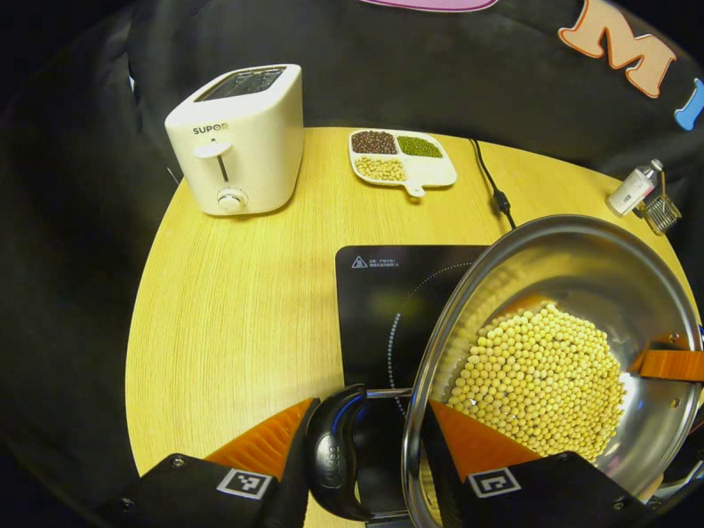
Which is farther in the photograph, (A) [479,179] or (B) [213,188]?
(A) [479,179]

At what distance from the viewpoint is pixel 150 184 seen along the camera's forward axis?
1.468ft

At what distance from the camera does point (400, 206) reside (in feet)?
1.17

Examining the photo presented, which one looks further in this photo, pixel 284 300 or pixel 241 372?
pixel 284 300

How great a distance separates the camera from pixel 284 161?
0.951ft

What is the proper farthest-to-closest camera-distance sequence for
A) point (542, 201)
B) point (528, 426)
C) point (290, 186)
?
point (542, 201), point (290, 186), point (528, 426)

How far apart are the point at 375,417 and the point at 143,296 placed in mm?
283

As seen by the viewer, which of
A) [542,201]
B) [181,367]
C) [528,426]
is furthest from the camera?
[542,201]

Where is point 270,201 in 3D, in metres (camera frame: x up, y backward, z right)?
(0.084, -0.316, -0.095)

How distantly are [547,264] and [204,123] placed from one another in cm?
32.0

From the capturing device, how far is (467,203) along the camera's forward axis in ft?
1.23

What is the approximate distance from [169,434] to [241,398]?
93 millimetres

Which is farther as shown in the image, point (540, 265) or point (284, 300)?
point (284, 300)

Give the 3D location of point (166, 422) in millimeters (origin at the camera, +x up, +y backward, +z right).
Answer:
(-162, -184, -180)

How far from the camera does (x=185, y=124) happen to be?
0.681 feet

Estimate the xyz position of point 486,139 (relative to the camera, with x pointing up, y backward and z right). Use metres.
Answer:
(0.295, -0.478, 0.264)

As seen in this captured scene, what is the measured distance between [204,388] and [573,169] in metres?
0.84

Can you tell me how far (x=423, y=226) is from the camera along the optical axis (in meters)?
0.34

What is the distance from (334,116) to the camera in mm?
442

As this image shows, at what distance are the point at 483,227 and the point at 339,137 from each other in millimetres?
288

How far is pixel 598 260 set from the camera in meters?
0.15

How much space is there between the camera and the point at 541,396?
0.15 meters

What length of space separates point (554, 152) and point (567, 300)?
0.53 m
